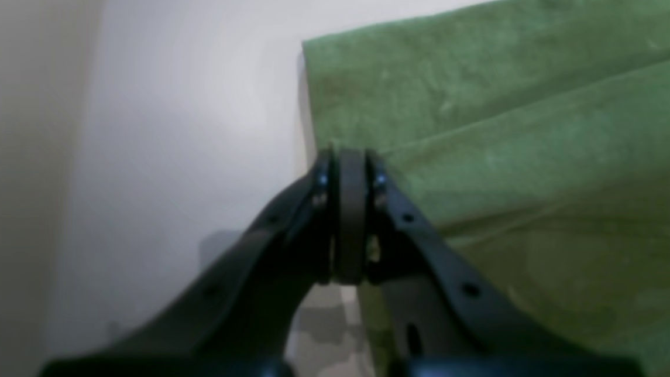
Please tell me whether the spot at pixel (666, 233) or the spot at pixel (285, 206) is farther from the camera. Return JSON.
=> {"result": "spot at pixel (666, 233)"}
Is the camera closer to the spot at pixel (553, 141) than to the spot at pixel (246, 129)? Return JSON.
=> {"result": true}
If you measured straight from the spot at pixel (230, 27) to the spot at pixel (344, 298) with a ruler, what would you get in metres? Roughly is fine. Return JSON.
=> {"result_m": 0.16}
